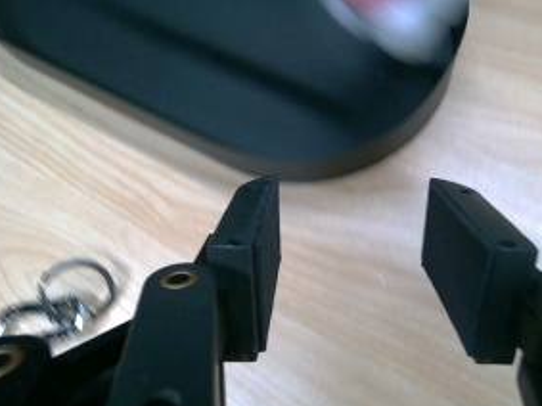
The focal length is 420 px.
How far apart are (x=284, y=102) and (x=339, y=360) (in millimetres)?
124

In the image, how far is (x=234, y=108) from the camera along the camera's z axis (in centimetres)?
21.5

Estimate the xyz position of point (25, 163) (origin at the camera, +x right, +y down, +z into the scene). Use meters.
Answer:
(-0.129, -0.021, 0.236)

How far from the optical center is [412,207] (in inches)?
7.12

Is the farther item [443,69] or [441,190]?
[443,69]

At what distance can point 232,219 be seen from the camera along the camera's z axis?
0.284 ft

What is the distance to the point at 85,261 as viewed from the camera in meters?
0.21

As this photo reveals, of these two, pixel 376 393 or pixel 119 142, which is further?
pixel 119 142

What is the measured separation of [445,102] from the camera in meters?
0.19

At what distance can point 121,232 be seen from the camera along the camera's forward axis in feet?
0.69

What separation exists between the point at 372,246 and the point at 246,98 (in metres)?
0.10

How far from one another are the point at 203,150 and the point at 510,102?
150 millimetres

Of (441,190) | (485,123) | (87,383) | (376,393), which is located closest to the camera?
(87,383)

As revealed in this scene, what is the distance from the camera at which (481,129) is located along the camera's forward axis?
184 millimetres

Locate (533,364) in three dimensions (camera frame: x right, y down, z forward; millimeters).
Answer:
(45, 28, 67)

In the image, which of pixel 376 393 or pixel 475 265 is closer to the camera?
pixel 475 265

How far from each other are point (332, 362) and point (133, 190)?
126 mm

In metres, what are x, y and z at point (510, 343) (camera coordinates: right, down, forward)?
(0.046, 0.027, 0.075)

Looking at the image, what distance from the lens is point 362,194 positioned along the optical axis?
188 millimetres

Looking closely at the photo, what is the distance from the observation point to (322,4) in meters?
0.22

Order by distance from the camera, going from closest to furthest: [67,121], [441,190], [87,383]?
[87,383]
[441,190]
[67,121]

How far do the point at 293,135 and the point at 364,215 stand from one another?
53 millimetres
